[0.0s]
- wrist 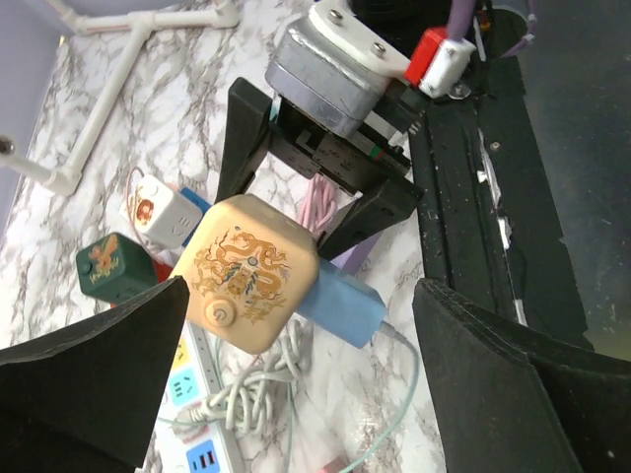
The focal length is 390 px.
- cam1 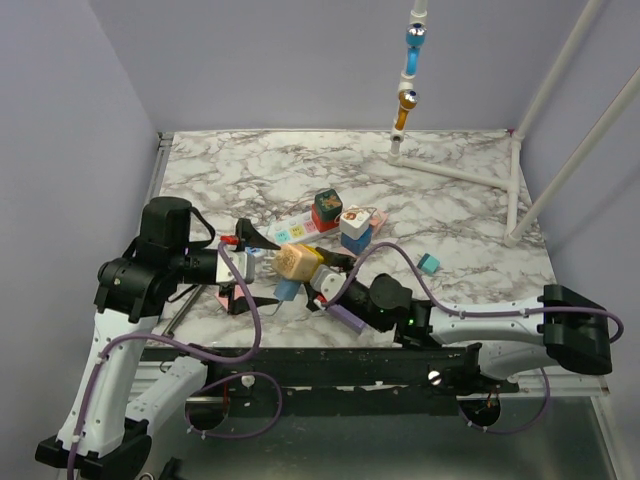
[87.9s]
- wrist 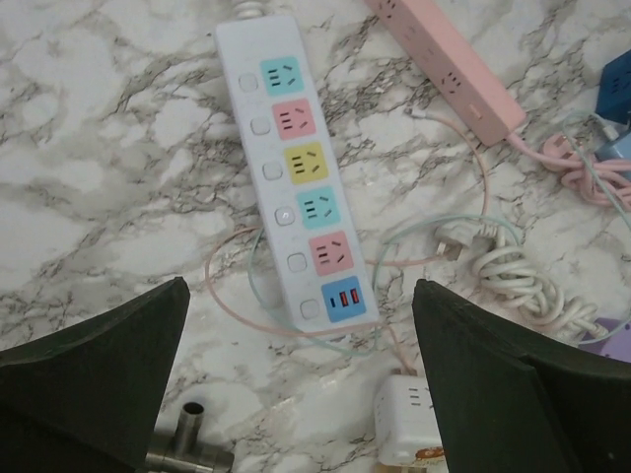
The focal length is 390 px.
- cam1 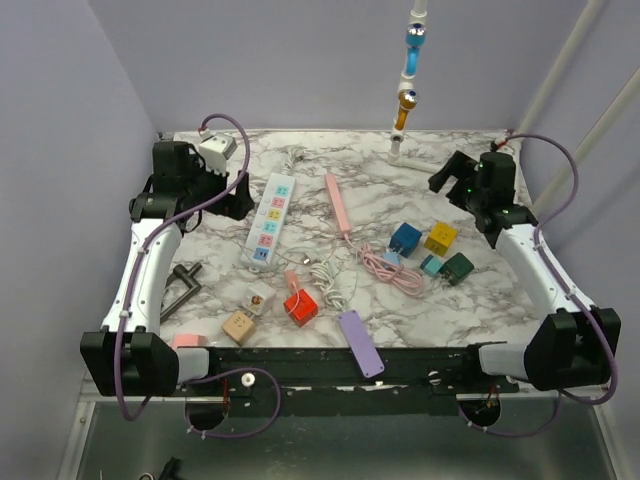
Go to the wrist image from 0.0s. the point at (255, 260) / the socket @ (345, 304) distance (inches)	2
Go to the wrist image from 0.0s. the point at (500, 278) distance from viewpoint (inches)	17
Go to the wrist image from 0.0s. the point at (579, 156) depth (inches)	18
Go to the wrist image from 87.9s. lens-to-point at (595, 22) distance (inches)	17
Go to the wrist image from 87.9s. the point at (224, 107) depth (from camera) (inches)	15
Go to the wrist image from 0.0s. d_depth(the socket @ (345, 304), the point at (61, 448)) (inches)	5
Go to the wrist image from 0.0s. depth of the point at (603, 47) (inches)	19
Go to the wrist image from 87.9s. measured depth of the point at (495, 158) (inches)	16
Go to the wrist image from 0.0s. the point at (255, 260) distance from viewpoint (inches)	7
